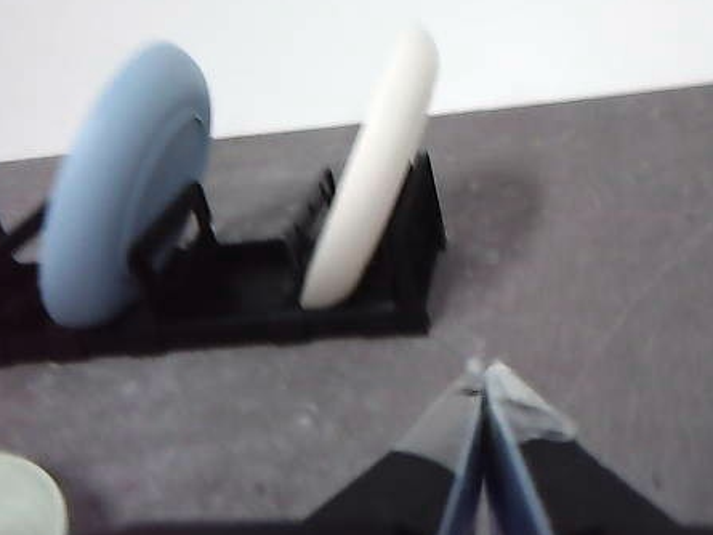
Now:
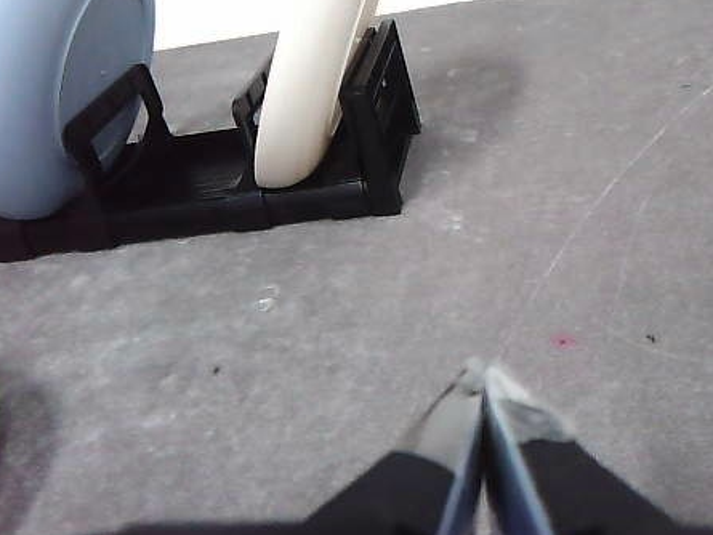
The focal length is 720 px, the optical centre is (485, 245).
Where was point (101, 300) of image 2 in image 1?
[152, 409]
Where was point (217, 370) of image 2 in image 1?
[261, 491]
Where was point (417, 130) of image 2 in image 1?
[442, 246]
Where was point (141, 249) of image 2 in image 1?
[188, 357]
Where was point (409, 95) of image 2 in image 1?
[437, 214]
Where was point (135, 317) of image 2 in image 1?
[184, 430]
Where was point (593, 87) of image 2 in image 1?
[606, 212]
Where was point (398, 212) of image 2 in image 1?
[425, 333]
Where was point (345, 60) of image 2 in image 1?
[390, 203]
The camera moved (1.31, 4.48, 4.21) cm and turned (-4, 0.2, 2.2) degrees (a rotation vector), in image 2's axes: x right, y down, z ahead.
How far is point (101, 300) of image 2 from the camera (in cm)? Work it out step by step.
Match in image 1: (152, 409)
Lens distortion: small
Corrected for the turn = (152, 409) rotated by (4, -0.2, -2.2) degrees = (159, 370)
Disparity in y = 370 − 300 = 70 px
Pixels from centre = 370 − 245 = 125 px
Depth = (focal length × move down − pixels from centre × move ahead) ÷ disparity = (720 × 4.48 − 125 × 4.21) ÷ 70 = (3225.6 − 526.25) ÷ 70 = 2699.35 ÷ 70 = 38.6 cm
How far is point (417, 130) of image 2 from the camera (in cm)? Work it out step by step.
Match in image 1: (442, 246)
Lens distortion: small
Corrected for the turn = (442, 246) rotated by (4, -0.2, -2.2) degrees = (438, 197)
Disparity in y = 197 − 130 = 67 px
Pixels from centre = 197 − 245 = -48 px
Depth = (focal length × move down − pixels from centre × move ahead) ÷ disparity = (720 × 4.48 − (-48) × 4.21) ÷ 67 = (3225.6 − (-202.08)) ÷ 67 = 3427.68 ÷ 67 = 51.2 cm
